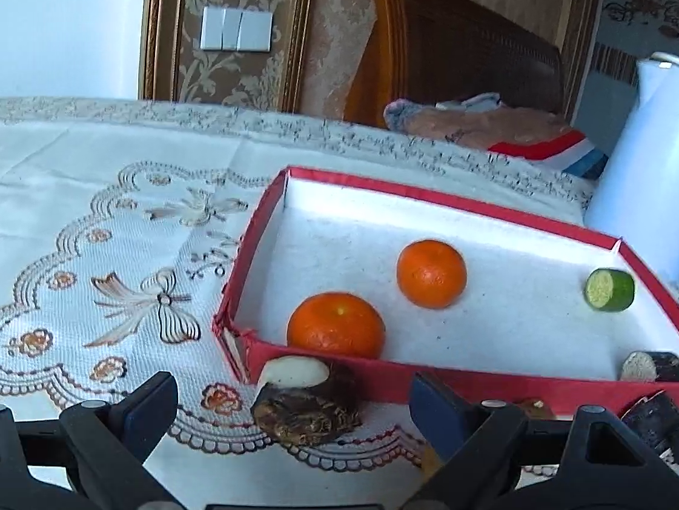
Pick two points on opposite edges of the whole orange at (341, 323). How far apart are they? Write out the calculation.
Physical size ≈ 4.3 cm
Opposite edges: (290, 318), (384, 328)
Apparent size = sqrt((384 - 290)^2 + (328 - 318)^2) = 95 px
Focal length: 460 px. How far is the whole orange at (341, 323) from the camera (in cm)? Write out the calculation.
Depth = focal length * physical size / apparent size = 460 * 4.3 / 95 = 20.8 cm
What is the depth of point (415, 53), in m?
1.17
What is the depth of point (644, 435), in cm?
17.1
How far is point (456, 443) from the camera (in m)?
0.10
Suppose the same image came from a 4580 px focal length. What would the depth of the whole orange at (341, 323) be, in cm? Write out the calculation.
Depth = focal length * physical size / apparent size = 4580 * 4.3 / 95 = 207.3 cm
